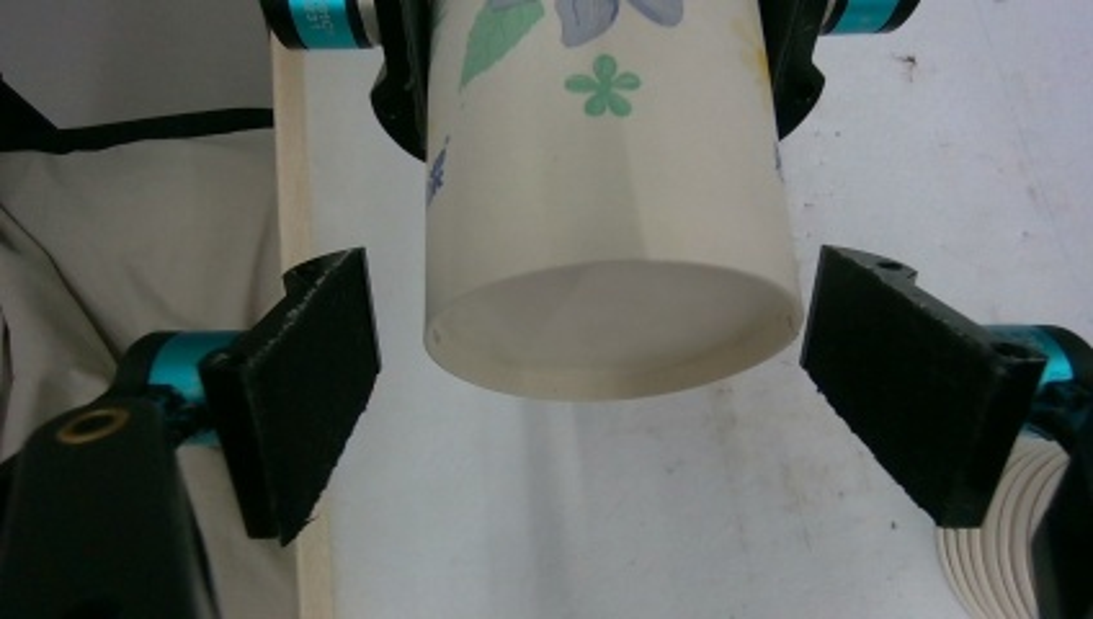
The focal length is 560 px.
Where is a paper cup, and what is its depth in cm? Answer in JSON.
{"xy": [612, 290], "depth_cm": 7.0}
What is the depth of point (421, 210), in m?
0.218
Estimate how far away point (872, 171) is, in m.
0.231
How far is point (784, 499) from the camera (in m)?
0.199
